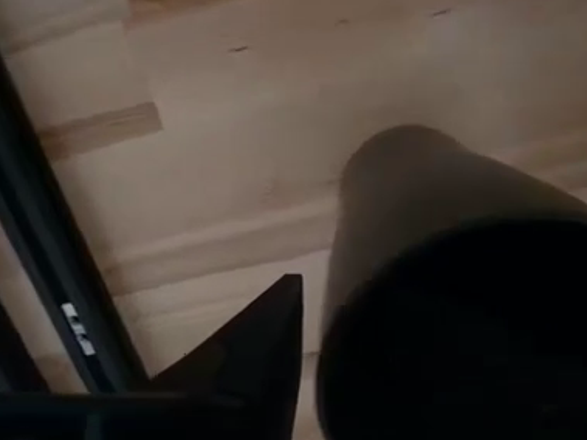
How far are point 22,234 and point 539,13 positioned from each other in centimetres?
22.9

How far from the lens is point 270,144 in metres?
0.21

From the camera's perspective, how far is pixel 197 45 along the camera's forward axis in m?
0.20

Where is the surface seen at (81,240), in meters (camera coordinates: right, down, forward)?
(-0.096, 0.010, 0.232)

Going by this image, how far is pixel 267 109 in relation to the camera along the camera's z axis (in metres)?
0.21

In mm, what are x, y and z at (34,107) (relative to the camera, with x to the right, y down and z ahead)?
(-110, -48, 217)

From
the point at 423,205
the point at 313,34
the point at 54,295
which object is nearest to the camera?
the point at 423,205

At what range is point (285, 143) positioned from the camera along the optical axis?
214mm

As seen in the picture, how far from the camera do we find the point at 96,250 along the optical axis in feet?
0.78

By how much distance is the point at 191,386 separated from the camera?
61 millimetres

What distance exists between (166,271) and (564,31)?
0.20 metres

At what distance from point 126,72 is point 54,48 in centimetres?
3.0

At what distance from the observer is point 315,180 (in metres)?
0.22

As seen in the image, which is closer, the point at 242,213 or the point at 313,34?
the point at 313,34

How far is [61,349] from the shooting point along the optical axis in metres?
0.26

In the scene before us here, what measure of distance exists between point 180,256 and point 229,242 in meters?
0.03

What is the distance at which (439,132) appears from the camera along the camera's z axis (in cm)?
20.7

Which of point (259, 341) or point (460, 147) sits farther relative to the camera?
point (460, 147)

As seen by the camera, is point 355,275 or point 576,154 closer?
point 355,275

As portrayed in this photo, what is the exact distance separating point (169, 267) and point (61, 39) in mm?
107

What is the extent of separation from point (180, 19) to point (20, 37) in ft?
0.22

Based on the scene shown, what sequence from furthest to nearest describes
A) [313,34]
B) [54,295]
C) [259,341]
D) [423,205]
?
[54,295], [313,34], [423,205], [259,341]

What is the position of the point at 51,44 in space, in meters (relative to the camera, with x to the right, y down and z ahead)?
(-0.099, -0.072, 0.207)
